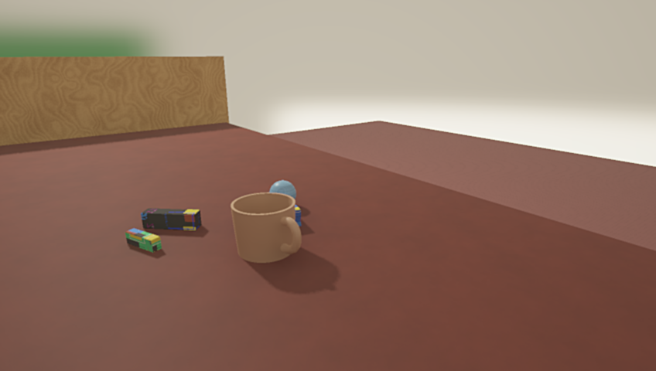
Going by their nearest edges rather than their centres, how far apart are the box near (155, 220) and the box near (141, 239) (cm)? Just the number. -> 4
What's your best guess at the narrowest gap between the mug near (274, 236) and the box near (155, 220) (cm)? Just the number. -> 8
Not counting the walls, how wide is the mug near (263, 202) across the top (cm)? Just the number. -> 7
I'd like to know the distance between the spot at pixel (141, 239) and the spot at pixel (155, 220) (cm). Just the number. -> 6
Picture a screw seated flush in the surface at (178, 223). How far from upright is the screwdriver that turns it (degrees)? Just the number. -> 90
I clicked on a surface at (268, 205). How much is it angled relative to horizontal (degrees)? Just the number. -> 87
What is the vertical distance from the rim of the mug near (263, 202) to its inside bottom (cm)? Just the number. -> 6
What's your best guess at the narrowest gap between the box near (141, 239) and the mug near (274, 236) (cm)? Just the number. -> 10
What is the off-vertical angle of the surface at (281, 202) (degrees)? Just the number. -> 3
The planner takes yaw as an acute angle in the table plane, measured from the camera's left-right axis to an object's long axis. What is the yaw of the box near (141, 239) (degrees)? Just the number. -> 30
